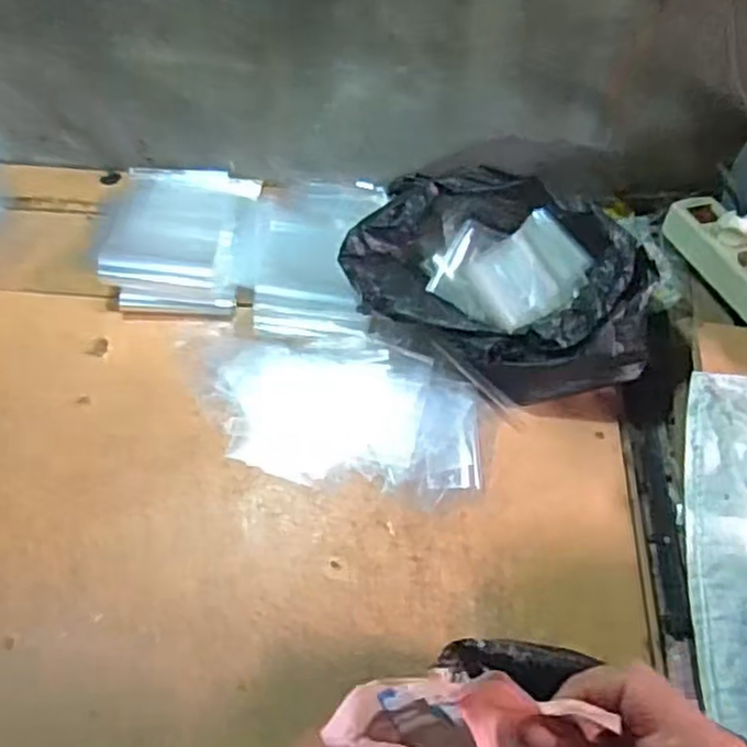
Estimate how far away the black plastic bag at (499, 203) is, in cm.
72.2
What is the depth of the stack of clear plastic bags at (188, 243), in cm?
80.9
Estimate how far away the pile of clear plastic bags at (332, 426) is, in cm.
69.8
